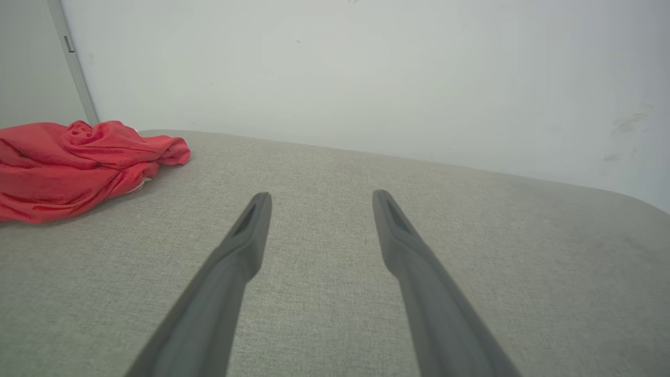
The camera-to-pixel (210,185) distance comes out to 33 cm.
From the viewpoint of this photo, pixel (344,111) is 64 cm away.
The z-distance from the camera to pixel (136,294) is 20 cm.
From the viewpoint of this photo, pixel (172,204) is 29 cm away.
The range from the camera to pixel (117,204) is 28 cm.
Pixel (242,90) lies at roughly 63 cm from the camera.
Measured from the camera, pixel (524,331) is 21 cm away.
